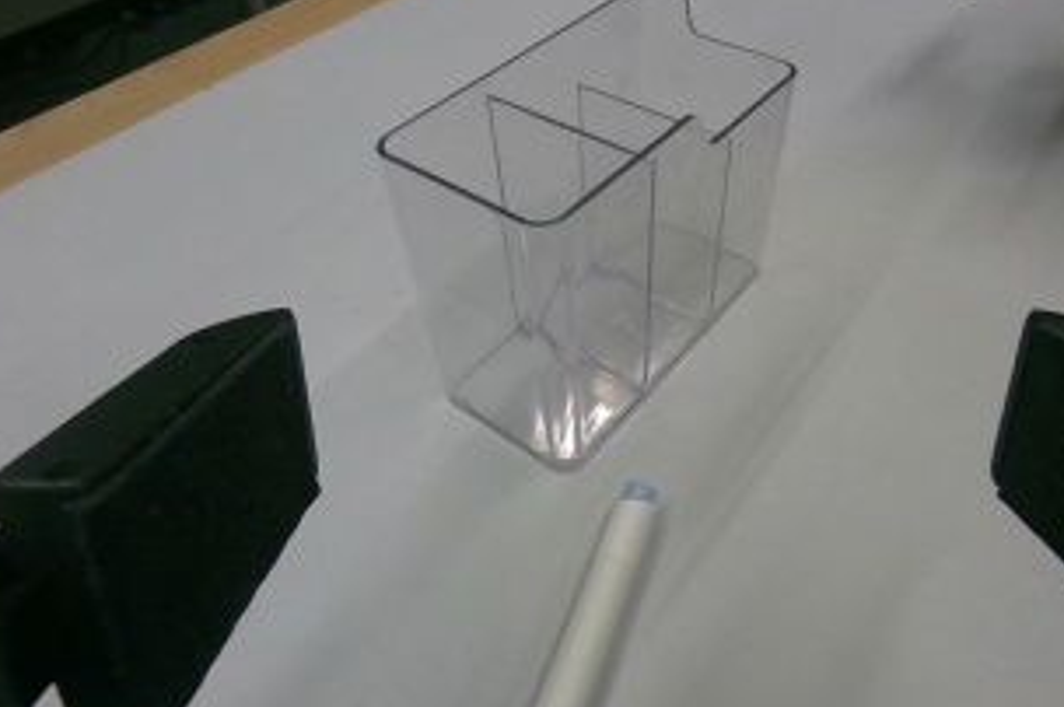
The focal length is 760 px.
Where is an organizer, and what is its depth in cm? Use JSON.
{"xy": [540, 246], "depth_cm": 18.1}
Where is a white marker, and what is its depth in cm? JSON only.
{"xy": [579, 659], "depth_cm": 20.1}
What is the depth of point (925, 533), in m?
0.232
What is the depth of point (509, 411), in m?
0.250
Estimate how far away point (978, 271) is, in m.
0.309
